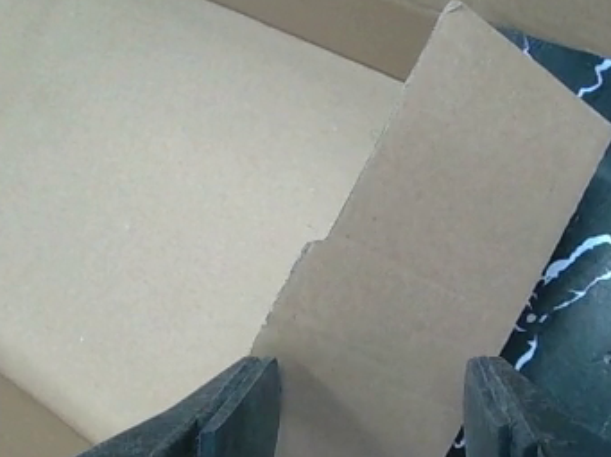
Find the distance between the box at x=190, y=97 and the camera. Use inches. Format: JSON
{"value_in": 11.2}

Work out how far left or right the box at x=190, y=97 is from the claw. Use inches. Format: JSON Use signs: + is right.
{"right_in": -3.0}

